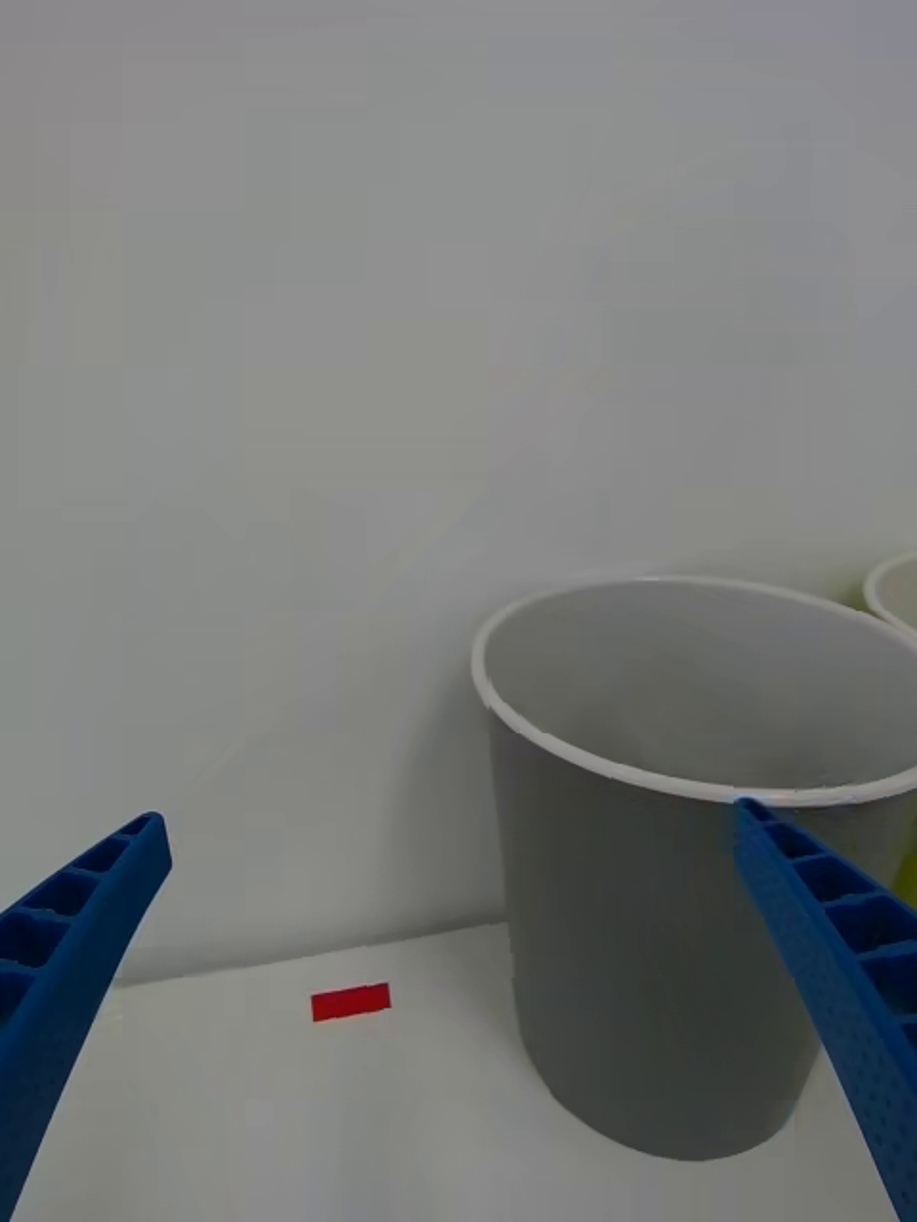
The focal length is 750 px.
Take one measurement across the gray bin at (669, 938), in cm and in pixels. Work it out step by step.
Actual size ≈ 28.8 cm
Opposite edges: (693, 579), (693, 1159)
Size in the image = 1159 - 579 = 580 px
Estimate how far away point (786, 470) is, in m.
0.42
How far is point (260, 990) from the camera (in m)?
0.45
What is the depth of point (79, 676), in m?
0.39
